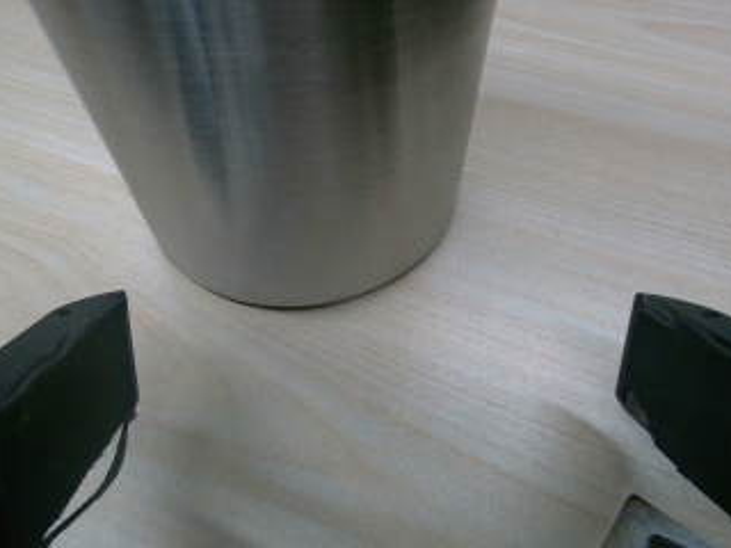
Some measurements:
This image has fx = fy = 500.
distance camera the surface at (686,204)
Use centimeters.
14.0 centimeters.
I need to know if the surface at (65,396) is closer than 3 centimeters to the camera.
No.
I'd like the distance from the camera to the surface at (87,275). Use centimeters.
12.7 centimeters.
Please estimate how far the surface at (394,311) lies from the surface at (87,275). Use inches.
3.2 inches.
